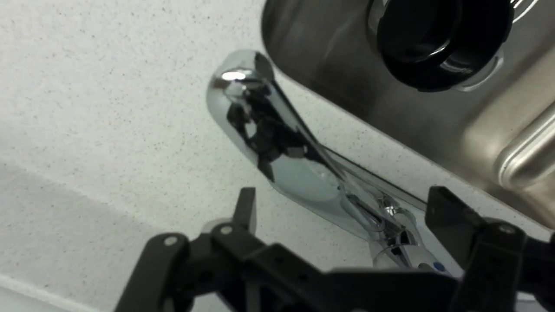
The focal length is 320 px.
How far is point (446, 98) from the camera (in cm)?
39.8
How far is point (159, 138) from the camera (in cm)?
28.5
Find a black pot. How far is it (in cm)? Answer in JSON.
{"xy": [440, 36], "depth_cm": 34.6}
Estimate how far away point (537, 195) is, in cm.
39.5
